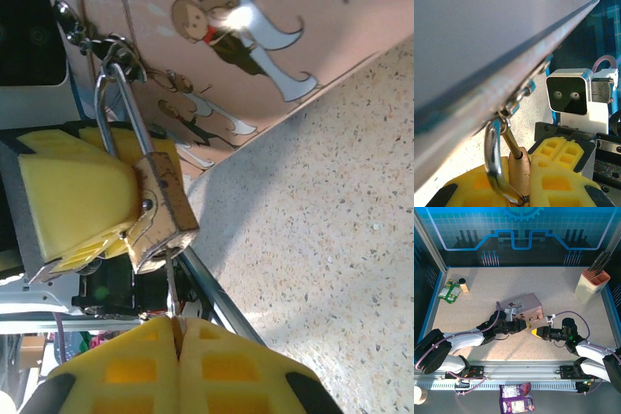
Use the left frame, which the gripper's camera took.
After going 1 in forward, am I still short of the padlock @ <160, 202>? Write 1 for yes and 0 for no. 0
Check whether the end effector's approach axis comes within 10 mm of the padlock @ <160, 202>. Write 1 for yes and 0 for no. 0
